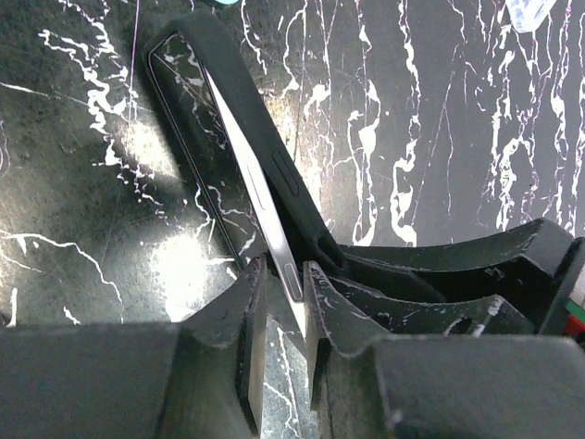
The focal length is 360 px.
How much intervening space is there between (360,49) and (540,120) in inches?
9.06

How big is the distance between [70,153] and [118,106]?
0.03 meters

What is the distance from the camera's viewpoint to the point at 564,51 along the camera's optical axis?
33.4 cm

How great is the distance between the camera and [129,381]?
0.03 metres

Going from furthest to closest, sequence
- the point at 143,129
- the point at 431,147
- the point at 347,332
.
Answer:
the point at 431,147
the point at 143,129
the point at 347,332

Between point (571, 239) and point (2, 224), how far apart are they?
0.21 meters

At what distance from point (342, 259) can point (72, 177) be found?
0.12 metres

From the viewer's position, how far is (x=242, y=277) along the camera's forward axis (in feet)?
0.40

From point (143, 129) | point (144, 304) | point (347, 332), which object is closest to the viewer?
point (347, 332)

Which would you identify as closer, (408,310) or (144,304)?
(408,310)

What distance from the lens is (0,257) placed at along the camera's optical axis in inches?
6.00

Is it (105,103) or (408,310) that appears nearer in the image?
(408,310)

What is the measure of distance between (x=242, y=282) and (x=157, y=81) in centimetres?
11.0

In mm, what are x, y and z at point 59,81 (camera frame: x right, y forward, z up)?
(-96, 149, 57)

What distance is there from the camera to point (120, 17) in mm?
154

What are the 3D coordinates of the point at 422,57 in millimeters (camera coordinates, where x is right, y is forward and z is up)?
(89, 247, 111)

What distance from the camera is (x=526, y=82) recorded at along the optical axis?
316mm

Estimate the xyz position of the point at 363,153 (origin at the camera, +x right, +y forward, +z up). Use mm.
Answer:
(47, 240, 44)

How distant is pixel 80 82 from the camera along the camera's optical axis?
0.15 m

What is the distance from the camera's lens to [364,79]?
22.6 centimetres

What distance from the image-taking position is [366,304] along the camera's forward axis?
5.16 inches

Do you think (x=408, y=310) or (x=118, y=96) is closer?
(x=408, y=310)

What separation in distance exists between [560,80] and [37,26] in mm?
413
